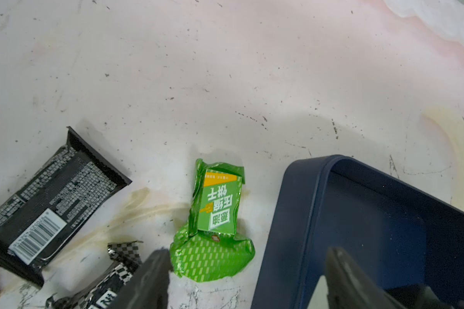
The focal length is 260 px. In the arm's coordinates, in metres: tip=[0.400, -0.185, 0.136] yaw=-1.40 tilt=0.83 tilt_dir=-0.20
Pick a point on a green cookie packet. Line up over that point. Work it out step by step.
Green cookie packet: pixel (211, 252)
Where the gripper would land: (195, 232)
Gap right in the picture ≈ 0.010 m
Gap up in the picture ≈ -0.012 m
Picture right, in the arm's axes = (cos(yaw), sin(yaw)) = (cos(-1.40), sin(-1.40)) = (0.170, -0.985)
Picture up, in the arm's axes = (-sin(yaw), cos(yaw)) = (0.985, 0.170)
Move = gap right × picture right + gap up × picture up = 0.010 × (0.170, -0.985) + (-0.012) × (0.985, 0.170) = (-0.010, -0.012) m
Target = tip + move = (0.400, -0.185) + (-0.010, -0.012) = (0.390, -0.197) m
Length of the move = √((-0.010)² + (-0.012)²) = 0.016 m
Already lined up (within 0.02 m)? 0.016 < 0.02, so yes
